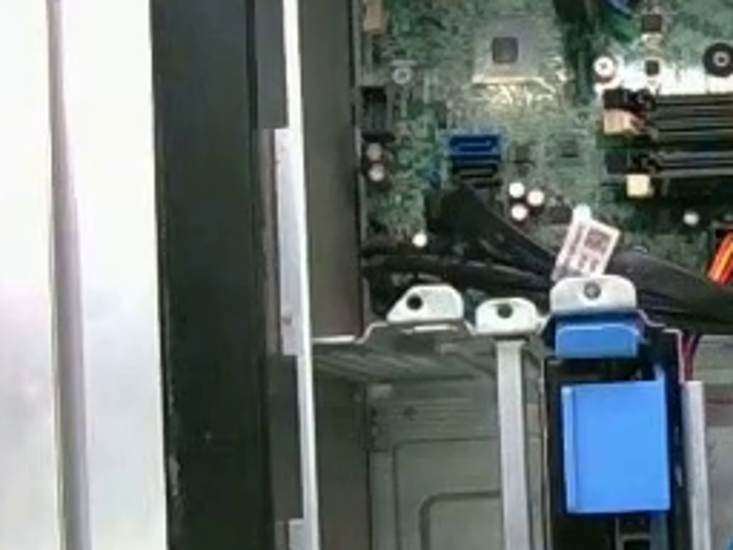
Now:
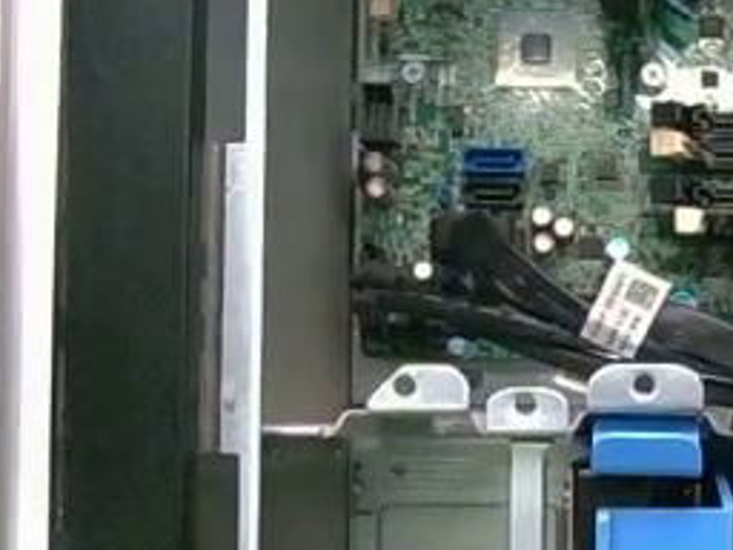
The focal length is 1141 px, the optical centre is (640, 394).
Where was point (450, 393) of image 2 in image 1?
[448, 307]
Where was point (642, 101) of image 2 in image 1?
[596, 89]
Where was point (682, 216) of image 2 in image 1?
[633, 182]
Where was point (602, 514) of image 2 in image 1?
[566, 389]
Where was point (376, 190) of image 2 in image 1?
[377, 175]
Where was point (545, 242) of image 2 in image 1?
[521, 211]
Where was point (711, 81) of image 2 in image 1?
[653, 69]
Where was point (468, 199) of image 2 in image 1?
[454, 178]
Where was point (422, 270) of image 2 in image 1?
[419, 240]
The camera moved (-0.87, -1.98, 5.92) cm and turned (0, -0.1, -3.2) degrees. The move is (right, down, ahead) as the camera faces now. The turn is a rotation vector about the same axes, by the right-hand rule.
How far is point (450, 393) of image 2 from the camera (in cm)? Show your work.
In image 1: (448, 307)
Lens distortion: small
Corrected for the turn = (448, 307) rotated by (0, 0.1, 3.2) degrees = (455, 297)
Disparity in y = 297 − 393 = -96 px
Pixels from centre = 297 − 394 = -97 px
Depth = (focal length × move down − pixels from centre × move ahead) / disparity = (1141 × (-1.98) − (-97) × 5.92) / (-96) = (-2259.18 − (-574.24)) / (-96) = -1684.94 / (-96) = 17.6 cm
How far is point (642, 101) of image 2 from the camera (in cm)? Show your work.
In image 1: (596, 89)
Lens distortion: small
Corrected for the turn = (596, 89) rotated by (0, 0.1, 3.2) degrees = (615, 87)
Disparity in x = 615 − 642 = -27 px
Pixels from centre = 615 − 640 = -25 px
Depth = (focal length × move right − pixels from centre × move ahead) / disparity = (1141 × (-0.87) − (-25) × 5.92) / (-27) = (-992.67 − (-148)) / (-27) = -844.67 / (-27) = 31.3 cm
